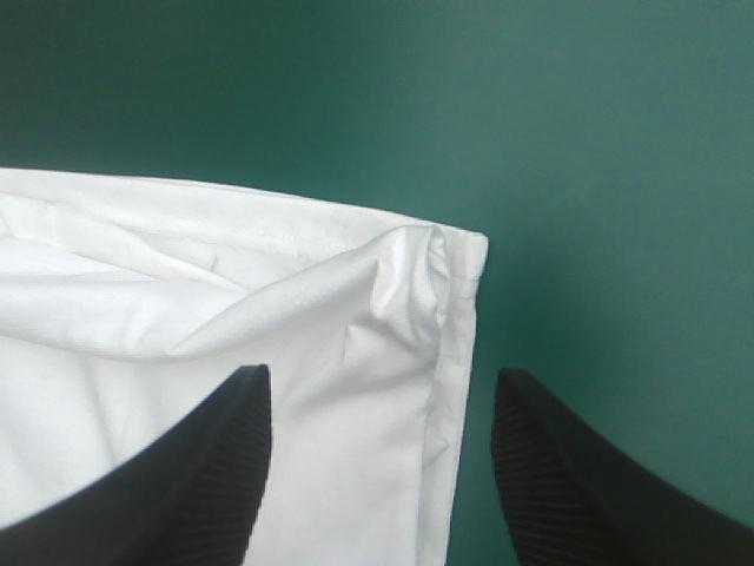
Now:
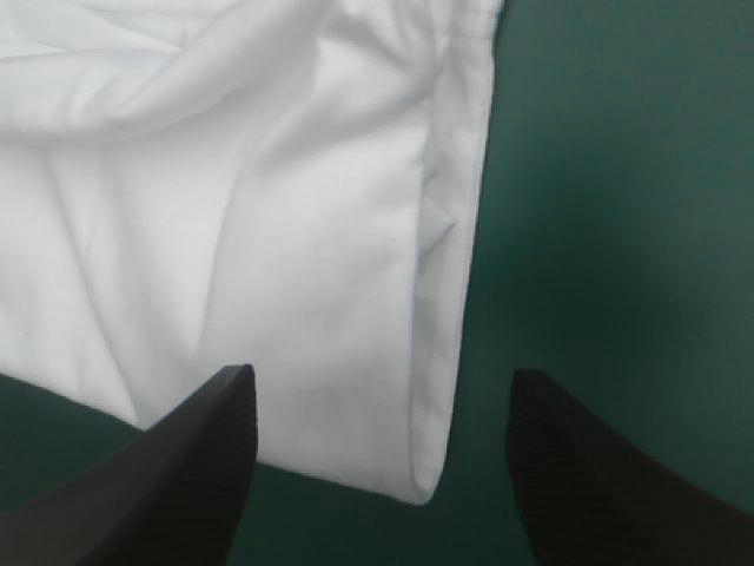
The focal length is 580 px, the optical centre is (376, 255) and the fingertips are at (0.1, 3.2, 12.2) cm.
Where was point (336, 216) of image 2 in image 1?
[358, 450]
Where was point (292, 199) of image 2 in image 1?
[320, 437]
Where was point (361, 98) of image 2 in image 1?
[383, 367]
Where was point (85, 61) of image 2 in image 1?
[139, 293]
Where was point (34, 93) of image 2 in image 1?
[91, 316]
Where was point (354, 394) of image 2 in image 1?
out of view
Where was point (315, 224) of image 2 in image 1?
[340, 455]
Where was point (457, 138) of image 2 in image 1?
[447, 369]
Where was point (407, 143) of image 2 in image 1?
[415, 397]
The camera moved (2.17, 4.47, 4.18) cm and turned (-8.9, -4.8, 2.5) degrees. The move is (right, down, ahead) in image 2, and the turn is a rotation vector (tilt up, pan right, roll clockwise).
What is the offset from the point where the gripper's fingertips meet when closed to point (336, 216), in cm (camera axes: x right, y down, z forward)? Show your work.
Same point in image 1: (358, 450)
Lens distortion: small
Without the rotation = (358, 450) rotated by (8.9, 4.8, -2.5) degrees = (413, 354)
Parallax in y = 354 - 216 = 138 px
Pixels from centre = 354 - 255 = 99 px
Depth = (focal length * move down - pixels from centre * move ahead) / parallax = (580 * 4.47 - 99 * 4.18) / 138 = (2592.6 - 413.82) / 138 = 2178.78 / 138 = 15.8 cm
Right of the camera = (x - centre x) * depth / focal length = (336 - 376) * 15.8 / 580 = -1.1 cm
Down from the camera = (y - centre y) * depth / focal length = (216 - 255) * 15.8 / 580 = -1.1 cm
Offset = (right, down, depth) - fingertips = (-1.1, -1.1, 15.8) - (0.1, 3.2, 12.2) = (-1.2, -4.3, 3.6) cm
Between the fingers? no
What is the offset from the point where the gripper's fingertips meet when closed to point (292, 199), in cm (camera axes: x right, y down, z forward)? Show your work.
Same point in image 1: (320, 437)
Lens distortion: small
Without the rotation = (320, 437) rotated by (8.9, 4.8, -2.5) degrees = (376, 342)
Parallax in y = 342 - 199 = 143 px
Pixels from centre = 342 - 255 = 87 px
Depth = (focal length * move down - pixels from centre * move ahead) / parallax = (580 * 4.47 - 87 * 4.18) / 143 = (2592.6 - 363.66) / 143 = 2228.94 / 143 = 15.6 cm
Right of the camera = (x - centre x) * depth / focal length = (292 - 376) * 15.6 / 580 = -2.3 cm
Down from the camera = (y - centre y) * depth / focal length = (199 - 255) * 15.6 / 580 = -1.5 cm
Offset = (right, down, depth) - fingertips = (-2.3, -1.5, 15.6) - (0.1, 3.2, 12.2) = (-2.4, -4.7, 3.4) cm
Between the fingers? no
